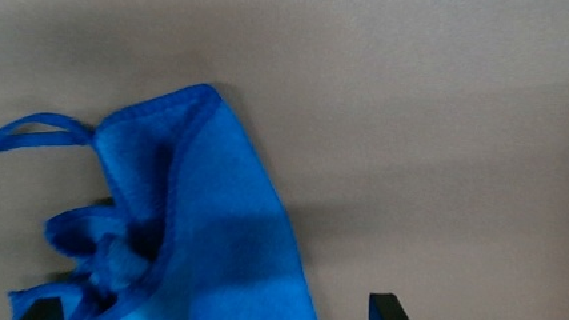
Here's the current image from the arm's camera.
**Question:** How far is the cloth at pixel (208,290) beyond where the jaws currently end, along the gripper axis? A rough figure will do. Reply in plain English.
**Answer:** Depth-wise, along the approach, the cloth at pixel (208,290) lies in front of the fingers by 0.04 m.

